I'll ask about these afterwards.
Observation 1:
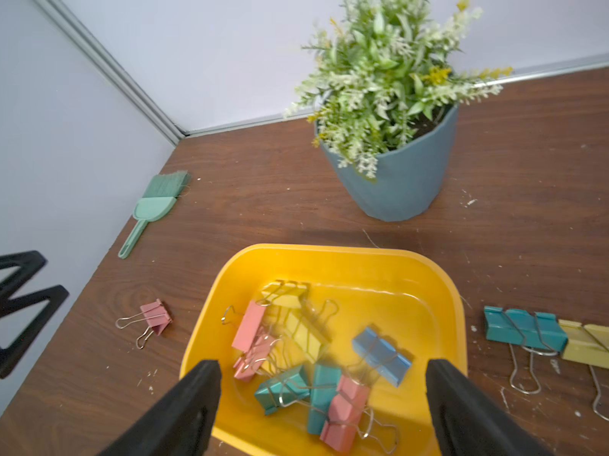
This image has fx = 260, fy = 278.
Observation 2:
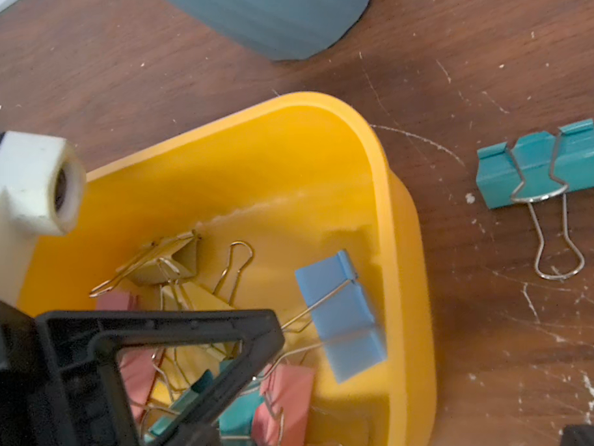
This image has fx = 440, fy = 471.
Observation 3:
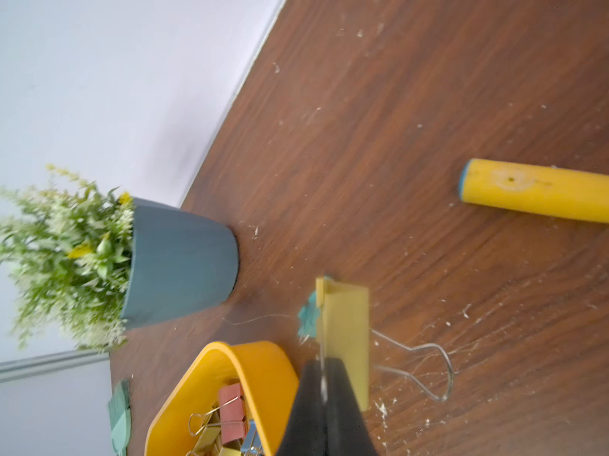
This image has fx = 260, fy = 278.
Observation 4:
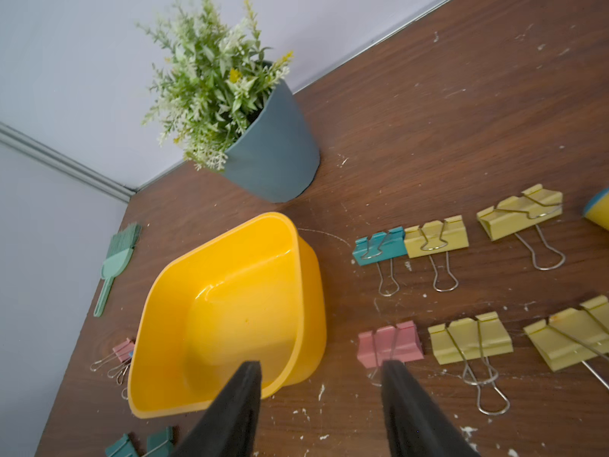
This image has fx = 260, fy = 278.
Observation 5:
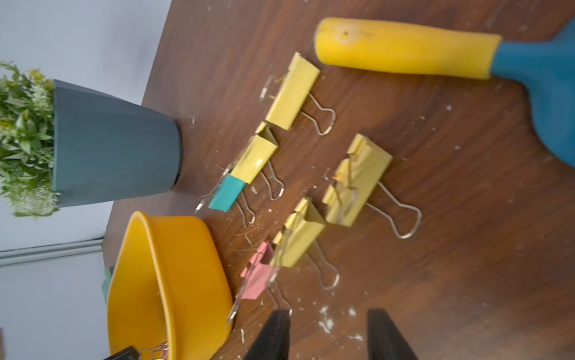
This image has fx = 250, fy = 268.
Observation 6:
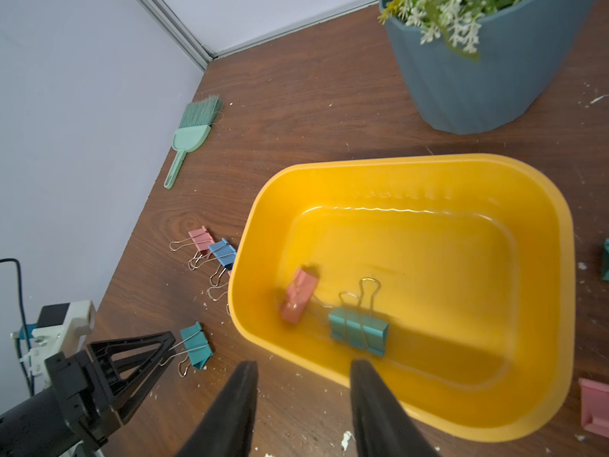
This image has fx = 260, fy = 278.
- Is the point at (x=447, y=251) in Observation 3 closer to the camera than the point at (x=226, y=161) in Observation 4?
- Yes
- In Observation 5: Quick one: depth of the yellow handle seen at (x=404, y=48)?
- About 12.0 centimetres
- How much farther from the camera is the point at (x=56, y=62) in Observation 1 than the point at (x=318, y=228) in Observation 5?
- 33.0 centimetres
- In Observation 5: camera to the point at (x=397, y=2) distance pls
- About 14.3 centimetres
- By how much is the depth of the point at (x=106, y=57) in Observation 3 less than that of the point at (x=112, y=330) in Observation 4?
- 18.2 centimetres
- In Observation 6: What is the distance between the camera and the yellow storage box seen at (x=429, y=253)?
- About 23.9 centimetres
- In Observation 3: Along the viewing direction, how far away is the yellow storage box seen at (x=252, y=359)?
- About 22.2 centimetres
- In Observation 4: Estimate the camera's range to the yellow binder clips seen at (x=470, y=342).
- About 18.8 centimetres
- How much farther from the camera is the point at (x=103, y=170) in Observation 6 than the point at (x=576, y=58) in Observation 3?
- 36.2 centimetres
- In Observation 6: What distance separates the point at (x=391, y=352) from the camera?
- About 22.5 centimetres
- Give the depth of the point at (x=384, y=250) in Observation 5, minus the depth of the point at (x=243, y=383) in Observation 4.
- 6.6 centimetres
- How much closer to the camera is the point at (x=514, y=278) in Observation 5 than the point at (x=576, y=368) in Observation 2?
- 6.2 centimetres
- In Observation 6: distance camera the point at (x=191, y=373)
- About 32.4 centimetres
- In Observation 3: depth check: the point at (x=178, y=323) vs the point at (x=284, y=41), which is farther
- The point at (x=178, y=323)
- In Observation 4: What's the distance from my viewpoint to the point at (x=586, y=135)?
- About 21.1 centimetres
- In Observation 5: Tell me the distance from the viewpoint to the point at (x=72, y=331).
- About 67.7 centimetres
